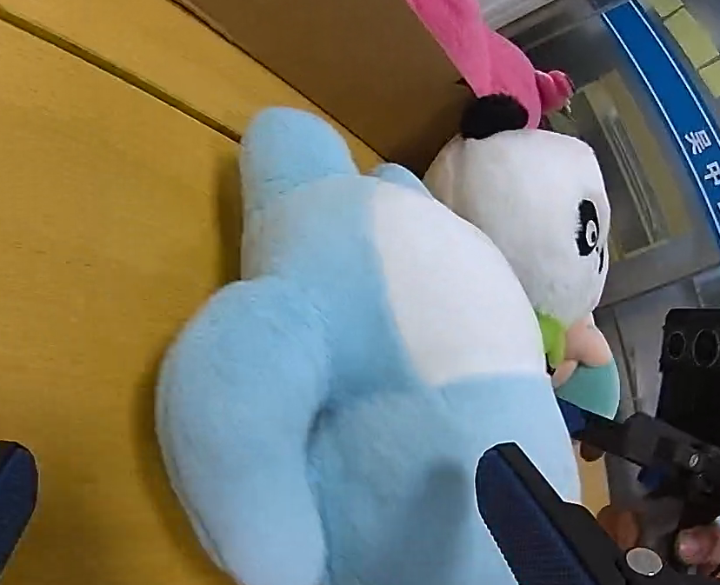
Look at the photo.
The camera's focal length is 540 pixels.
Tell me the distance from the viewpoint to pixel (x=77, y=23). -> It's roughly 17.7 centimeters from the lens.
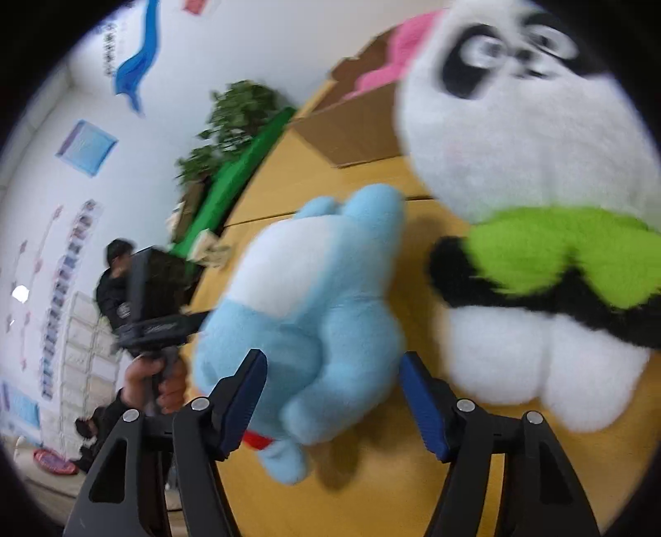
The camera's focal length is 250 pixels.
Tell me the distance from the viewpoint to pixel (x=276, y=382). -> It's roughly 12.8 centimeters from the lens.
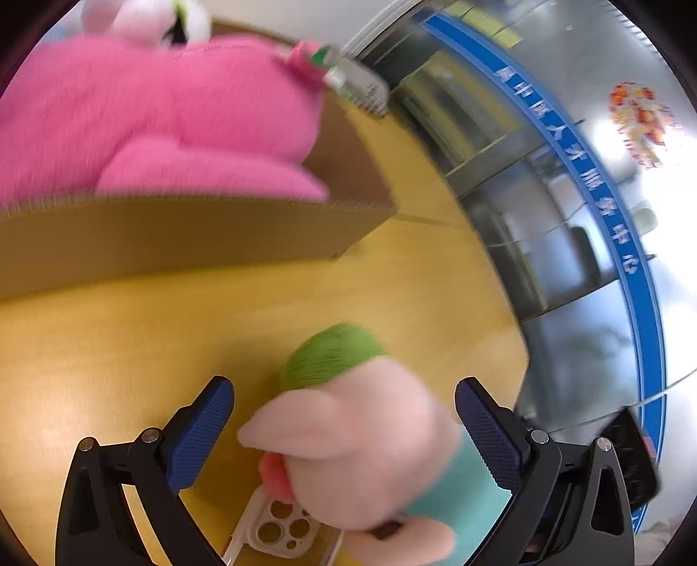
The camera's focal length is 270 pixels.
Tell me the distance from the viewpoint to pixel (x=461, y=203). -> It's roughly 70.0 centimeters from the lens.
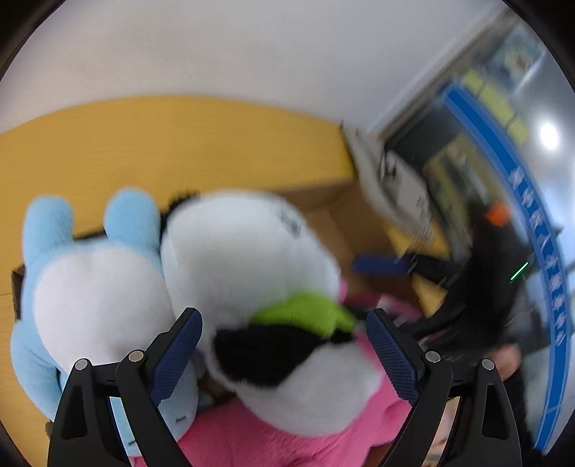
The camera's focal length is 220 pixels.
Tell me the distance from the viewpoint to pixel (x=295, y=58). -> It's roughly 38.4 centimeters from the lens.
